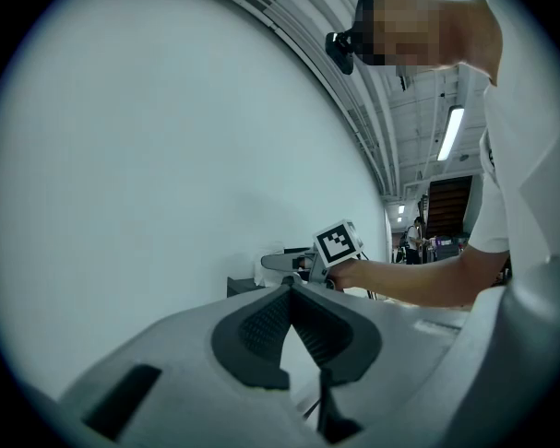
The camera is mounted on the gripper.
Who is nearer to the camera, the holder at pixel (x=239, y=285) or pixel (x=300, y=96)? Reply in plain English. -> It's the holder at pixel (x=239, y=285).
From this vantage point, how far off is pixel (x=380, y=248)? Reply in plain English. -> That's 240.1 cm.
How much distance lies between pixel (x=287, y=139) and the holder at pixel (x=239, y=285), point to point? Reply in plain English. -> Just about 55.2 cm.
